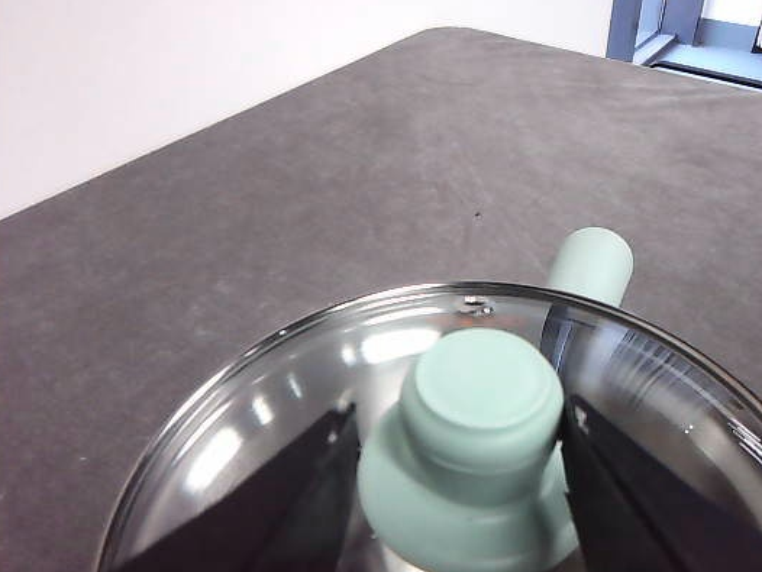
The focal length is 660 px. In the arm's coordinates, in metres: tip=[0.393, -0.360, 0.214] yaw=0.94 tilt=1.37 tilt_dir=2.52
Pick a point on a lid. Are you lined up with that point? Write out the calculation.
Lid: pixel (672, 398)
Where the gripper would land if lowered vertically: (465, 419)
Gap right in the picture ≈ 0.054 m
Gap up in the picture ≈ 0.038 m
Picture right, in the arm's axes = (cos(yaw), sin(yaw)) = (cos(0.94), sin(0.94)) = (0.590, 0.808)
Picture up, in the arm's axes = (-sin(yaw), cos(yaw)) = (-0.808, 0.590)
Move = gap right × picture right + gap up × picture up = 0.054 × (0.590, 0.808) + 0.038 × (-0.808, 0.590) = (0.001, 0.066) m
New position = tip + move = (0.393, -0.360) + (0.001, 0.066) = (0.394, -0.294) m
Distance to move = √(0.001² + 0.066²) = 0.066 m
Lined up (within 0.02 m)? 0.066 ≥ 0.02, so no
